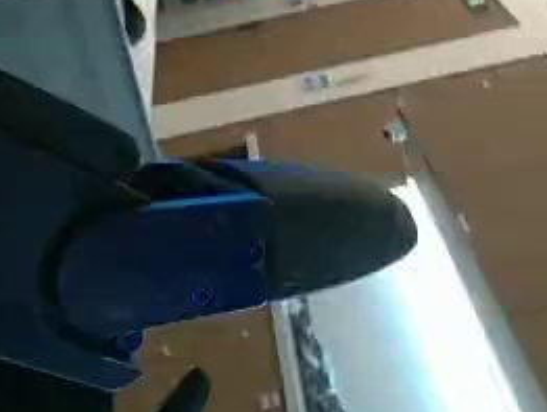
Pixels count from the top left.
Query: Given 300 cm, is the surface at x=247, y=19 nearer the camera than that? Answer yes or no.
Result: no
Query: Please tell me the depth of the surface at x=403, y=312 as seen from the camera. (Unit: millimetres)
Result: roughly 2956 mm
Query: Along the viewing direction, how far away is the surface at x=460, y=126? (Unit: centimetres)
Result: roughly 355.9 cm
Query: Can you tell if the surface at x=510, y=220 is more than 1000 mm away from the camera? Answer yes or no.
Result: yes
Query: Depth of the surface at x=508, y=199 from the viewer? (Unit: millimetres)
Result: roughly 3122 mm
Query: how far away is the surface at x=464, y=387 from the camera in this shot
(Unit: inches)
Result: roughly 105.2 in
